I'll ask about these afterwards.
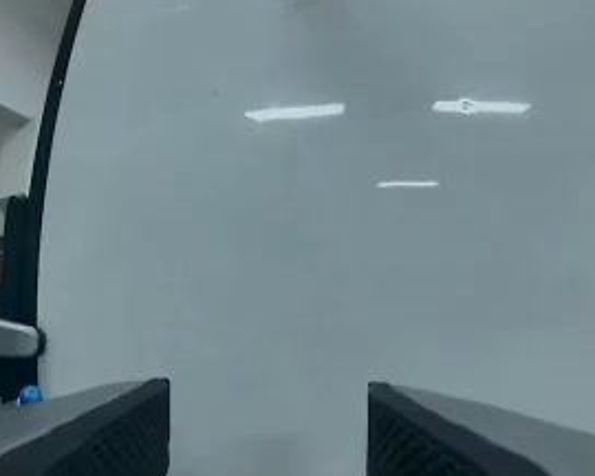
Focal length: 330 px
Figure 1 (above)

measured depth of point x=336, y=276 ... 19.5 cm
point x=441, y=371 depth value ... 17.8 cm
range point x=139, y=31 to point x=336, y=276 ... 26.9 cm
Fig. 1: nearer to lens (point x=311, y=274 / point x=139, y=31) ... point x=311, y=274
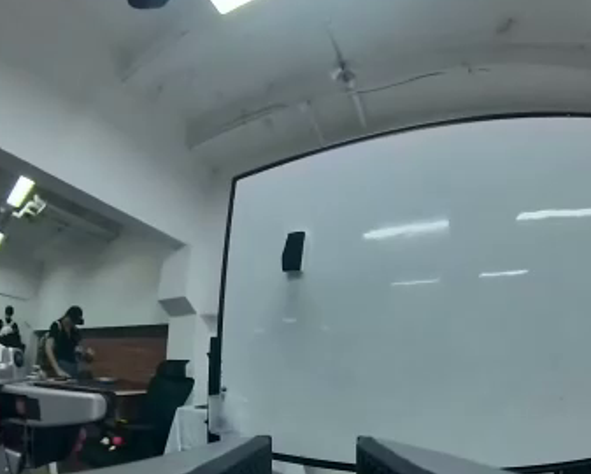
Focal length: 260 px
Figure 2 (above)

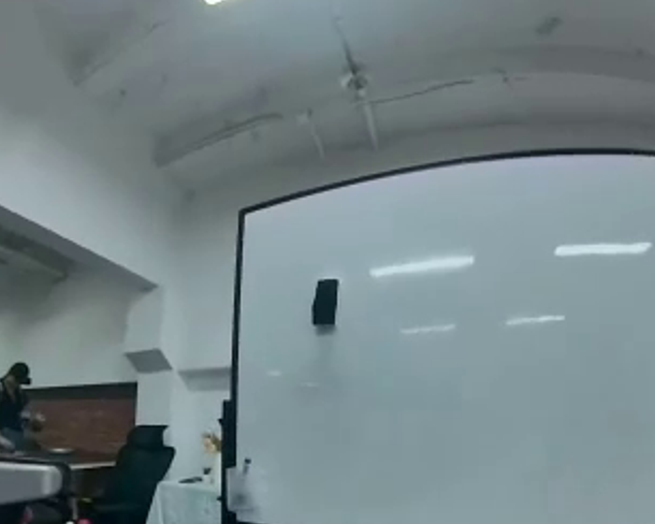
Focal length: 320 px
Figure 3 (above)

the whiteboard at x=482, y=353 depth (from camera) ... 64.8 cm
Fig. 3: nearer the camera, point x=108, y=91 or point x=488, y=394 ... point x=488, y=394
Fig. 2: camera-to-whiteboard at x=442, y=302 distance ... 53.6 cm
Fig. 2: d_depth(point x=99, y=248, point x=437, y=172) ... 322.6 cm
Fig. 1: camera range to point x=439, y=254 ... 18.7 cm
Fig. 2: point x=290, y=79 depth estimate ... 228.1 cm
